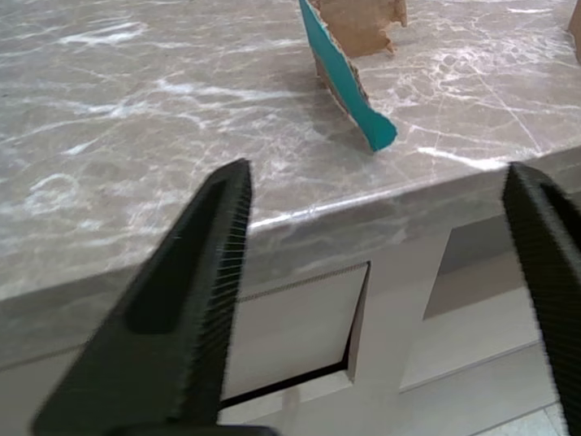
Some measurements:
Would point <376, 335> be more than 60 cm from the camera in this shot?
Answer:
no
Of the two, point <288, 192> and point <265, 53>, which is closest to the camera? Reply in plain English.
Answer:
It looks like point <288, 192> is nearer.
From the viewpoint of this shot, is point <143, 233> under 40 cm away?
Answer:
yes
